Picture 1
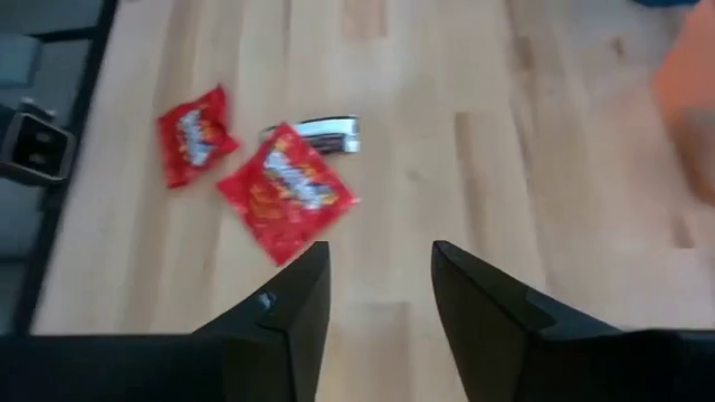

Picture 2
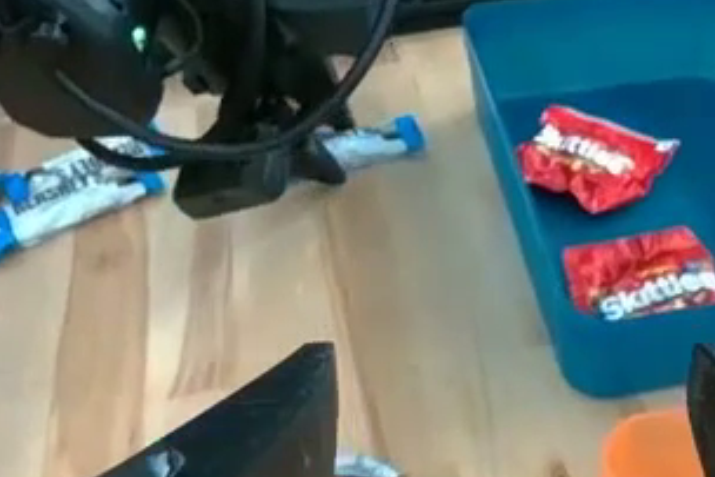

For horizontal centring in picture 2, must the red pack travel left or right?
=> left
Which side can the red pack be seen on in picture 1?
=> left
